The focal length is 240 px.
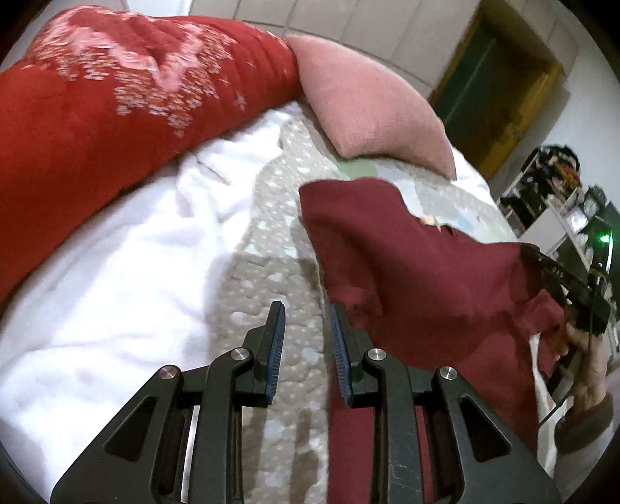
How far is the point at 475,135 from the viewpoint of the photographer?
205.9 centimetres

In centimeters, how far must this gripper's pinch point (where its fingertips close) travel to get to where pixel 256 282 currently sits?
7.2

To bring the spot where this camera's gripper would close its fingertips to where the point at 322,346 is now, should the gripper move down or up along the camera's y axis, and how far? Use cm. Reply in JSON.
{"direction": "down", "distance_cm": 3.9}

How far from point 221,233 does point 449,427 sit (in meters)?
0.205

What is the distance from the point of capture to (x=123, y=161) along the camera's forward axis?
0.153 m

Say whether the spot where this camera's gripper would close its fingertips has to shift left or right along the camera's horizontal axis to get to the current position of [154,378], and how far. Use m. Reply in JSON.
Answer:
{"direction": "left", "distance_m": 0.050}

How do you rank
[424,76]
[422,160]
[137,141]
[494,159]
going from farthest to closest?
[494,159] > [424,76] > [422,160] > [137,141]

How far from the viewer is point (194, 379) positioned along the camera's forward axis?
6.7 centimetres

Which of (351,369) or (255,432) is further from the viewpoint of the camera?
(255,432)

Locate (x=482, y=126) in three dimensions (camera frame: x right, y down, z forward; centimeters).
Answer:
(206.6, -149.1, 192.7)

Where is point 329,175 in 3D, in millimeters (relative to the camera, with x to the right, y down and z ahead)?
(32, -108, 313)

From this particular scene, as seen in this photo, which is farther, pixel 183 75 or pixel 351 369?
pixel 183 75

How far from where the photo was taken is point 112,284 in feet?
0.484

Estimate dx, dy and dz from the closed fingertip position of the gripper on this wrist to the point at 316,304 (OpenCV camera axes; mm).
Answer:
(9, 9, 71)

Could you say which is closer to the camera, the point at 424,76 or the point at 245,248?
the point at 245,248

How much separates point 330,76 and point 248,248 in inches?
14.50

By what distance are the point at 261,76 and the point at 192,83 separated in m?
0.168

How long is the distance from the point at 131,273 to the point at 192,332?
0.250ft

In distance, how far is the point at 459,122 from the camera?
7.348 ft

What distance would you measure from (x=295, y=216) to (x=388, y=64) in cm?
193.4

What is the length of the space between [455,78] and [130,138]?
10.648 ft

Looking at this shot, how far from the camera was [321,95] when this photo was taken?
36.0cm

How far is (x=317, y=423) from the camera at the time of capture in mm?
138

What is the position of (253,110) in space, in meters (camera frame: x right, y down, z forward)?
(-0.089, -0.238, 0.338)

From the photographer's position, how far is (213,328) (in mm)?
150

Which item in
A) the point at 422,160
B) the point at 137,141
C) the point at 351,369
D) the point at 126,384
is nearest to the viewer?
the point at 351,369

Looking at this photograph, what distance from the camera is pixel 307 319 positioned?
0.619ft
